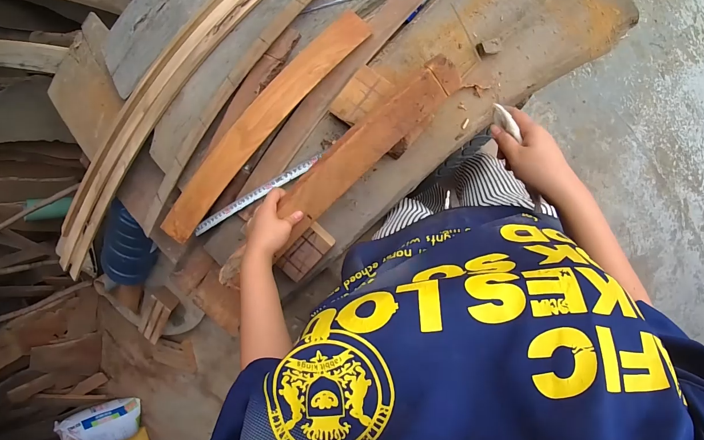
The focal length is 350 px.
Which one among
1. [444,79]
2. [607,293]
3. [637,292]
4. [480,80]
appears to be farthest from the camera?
[480,80]

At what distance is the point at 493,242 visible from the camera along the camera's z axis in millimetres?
272

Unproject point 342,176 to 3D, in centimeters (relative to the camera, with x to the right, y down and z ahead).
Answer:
(-1.6, -7.3, 58.2)

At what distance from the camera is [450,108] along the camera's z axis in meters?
0.61

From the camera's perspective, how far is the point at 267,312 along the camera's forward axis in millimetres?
466

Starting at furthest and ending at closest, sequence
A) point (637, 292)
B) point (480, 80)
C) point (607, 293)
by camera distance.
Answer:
point (480, 80)
point (637, 292)
point (607, 293)

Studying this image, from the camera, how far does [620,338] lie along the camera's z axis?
0.15 meters

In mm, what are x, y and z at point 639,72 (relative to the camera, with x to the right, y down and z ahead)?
(1140, -668, 988)

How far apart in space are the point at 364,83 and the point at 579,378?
1.801 ft

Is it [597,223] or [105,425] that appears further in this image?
[105,425]

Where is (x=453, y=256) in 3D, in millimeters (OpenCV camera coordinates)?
(81, 29, 273)

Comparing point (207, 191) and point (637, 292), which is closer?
point (637, 292)

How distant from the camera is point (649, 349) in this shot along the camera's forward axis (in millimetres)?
139

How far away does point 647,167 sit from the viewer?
1.11 m

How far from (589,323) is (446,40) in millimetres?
569

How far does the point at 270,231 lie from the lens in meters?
0.53

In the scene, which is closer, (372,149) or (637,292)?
(637,292)

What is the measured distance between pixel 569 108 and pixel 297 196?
1145 millimetres

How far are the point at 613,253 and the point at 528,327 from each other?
22.1 cm

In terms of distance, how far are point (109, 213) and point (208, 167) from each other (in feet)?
3.21

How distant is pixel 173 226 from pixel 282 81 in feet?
1.13

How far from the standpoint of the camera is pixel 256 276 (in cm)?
48.5

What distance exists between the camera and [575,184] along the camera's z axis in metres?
0.33
